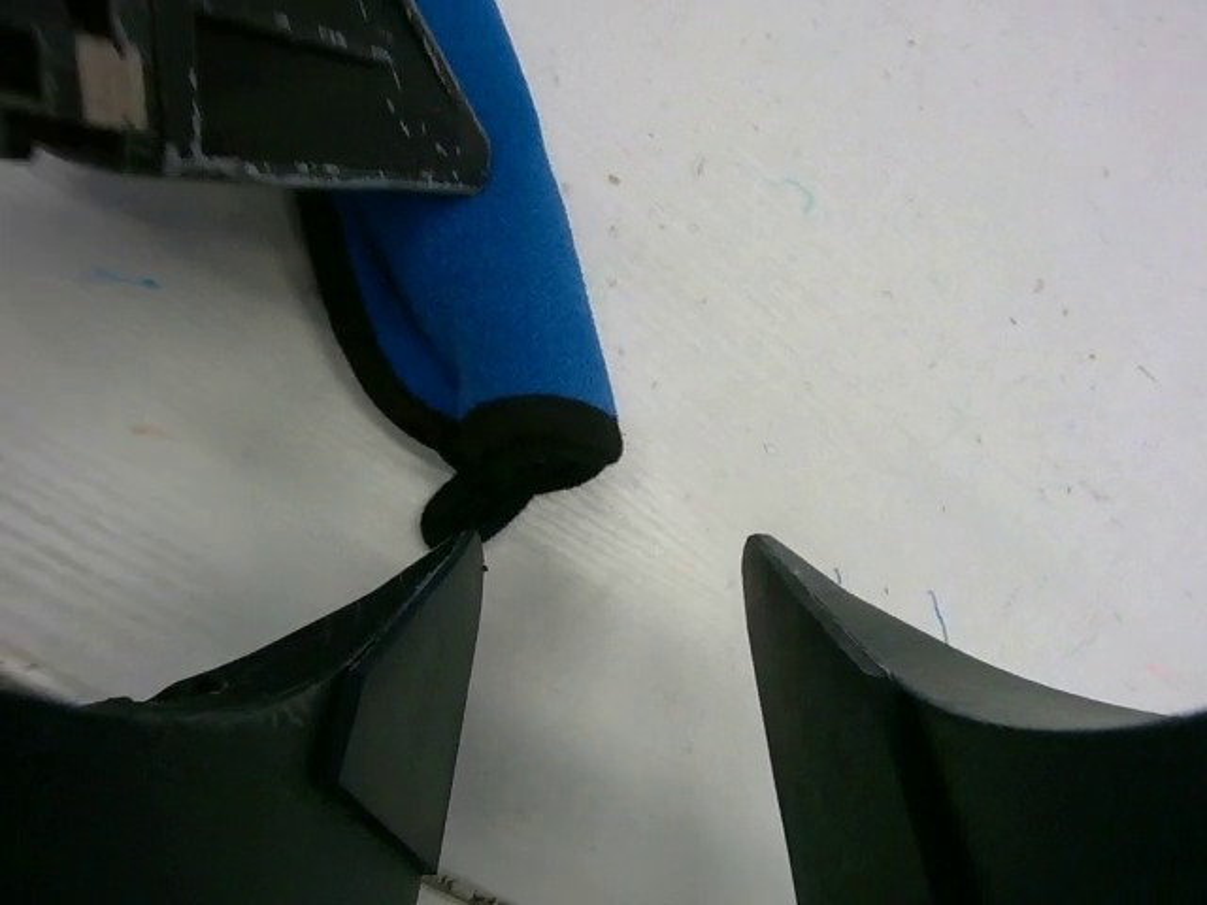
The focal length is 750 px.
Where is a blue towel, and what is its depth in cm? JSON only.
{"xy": [455, 296], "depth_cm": 16.5}
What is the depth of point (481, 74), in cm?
16.5
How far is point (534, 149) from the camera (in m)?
0.172
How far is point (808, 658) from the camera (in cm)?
10.4
